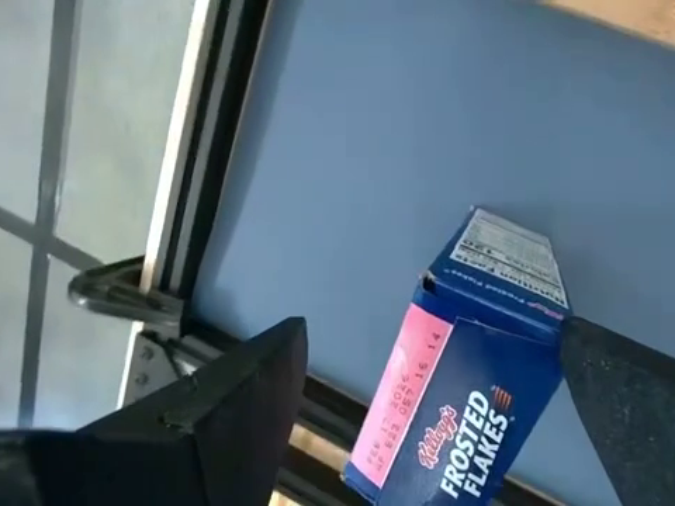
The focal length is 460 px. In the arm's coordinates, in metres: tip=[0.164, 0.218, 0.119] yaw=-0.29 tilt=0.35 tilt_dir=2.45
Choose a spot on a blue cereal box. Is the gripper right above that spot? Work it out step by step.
Blue cereal box: pixel (483, 373)
Going straight down, the gripper lands at: (437, 336)
Error right in the image: about 0.011 m
Error up in the image: about -0.007 m
Image right, in the arm's axes = (cos(yaw), sin(yaw)) = (cos(-0.29), sin(-0.29)) = (0.958, -0.286)
Image up, in the arm's axes = (-sin(yaw), cos(yaw)) = (0.286, 0.958)
Move = error right * image right + error up * image up = 0.011 * (0.958, -0.286) + (-0.007) * (0.286, 0.958) = (0.009, -0.010) m
Target = tip + move = (0.164, 0.218) + (0.009, -0.010) = (0.173, 0.208) m
Distance to move = sqrt(0.009^2 + (-0.010)^2) = 0.013 m
Lined up (within 0.02 m)? 0.013 < 0.02, so yes
